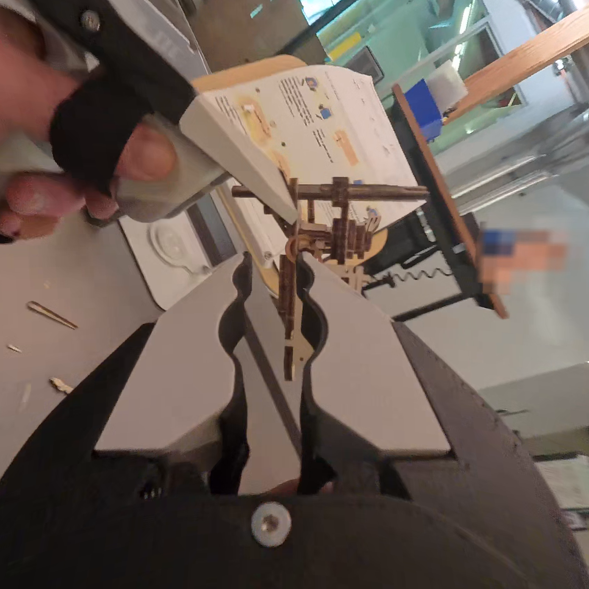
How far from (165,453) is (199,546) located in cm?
1.9

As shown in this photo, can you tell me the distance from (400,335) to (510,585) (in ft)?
0.173

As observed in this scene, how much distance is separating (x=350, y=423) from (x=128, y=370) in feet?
0.166

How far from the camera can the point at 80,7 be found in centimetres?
10.3

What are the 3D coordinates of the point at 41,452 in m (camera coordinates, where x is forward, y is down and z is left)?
(0.060, 0.029, 0.046)

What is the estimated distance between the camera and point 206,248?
0.667 meters

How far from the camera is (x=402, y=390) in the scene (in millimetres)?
77

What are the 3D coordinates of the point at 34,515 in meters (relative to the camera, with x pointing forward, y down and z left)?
(0.052, 0.035, 0.041)

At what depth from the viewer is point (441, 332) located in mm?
4610

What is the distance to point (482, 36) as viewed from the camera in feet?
11.502

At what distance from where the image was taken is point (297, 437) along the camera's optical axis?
0.685 m

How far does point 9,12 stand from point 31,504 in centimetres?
16.2

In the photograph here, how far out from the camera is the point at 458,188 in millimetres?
4138

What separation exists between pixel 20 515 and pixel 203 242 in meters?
0.645

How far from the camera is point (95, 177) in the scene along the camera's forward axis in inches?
4.90

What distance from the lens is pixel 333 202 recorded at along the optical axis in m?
0.159

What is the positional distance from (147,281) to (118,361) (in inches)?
17.45

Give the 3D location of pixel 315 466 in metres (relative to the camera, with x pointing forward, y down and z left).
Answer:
(0.531, 0.264, -0.030)
